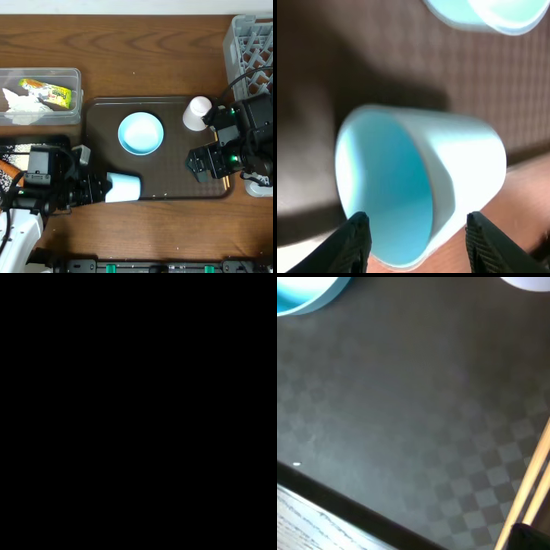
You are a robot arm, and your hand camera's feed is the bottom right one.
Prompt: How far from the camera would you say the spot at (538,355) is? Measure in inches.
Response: 10.0 inches

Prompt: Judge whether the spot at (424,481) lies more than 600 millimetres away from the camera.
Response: no

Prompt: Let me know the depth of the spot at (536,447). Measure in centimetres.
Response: 25.5 centimetres

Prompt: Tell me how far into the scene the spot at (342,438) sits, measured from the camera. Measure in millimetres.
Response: 267 millimetres

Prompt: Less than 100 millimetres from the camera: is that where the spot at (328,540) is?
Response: no

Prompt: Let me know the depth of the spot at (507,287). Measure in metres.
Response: 0.253 metres

